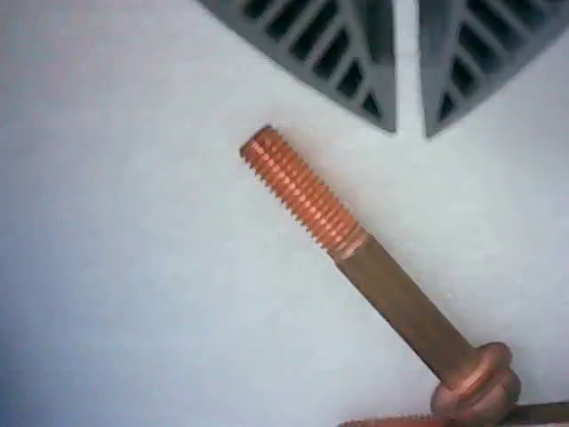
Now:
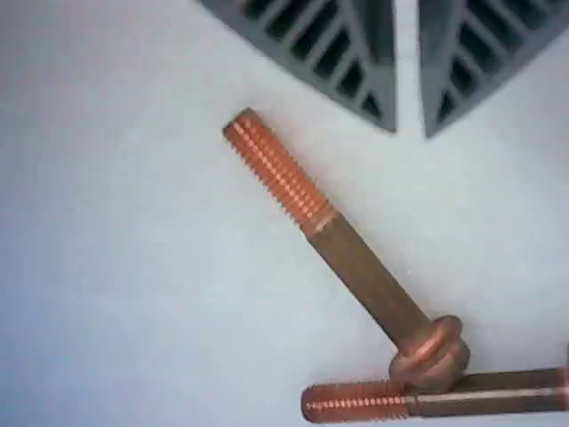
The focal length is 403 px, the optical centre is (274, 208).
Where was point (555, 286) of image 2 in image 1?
out of view
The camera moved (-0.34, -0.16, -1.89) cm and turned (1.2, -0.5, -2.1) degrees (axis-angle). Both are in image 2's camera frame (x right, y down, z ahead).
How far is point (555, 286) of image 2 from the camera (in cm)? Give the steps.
In image 1: out of view, so can't triangulate
Estimated depth ≈ 20.8 cm
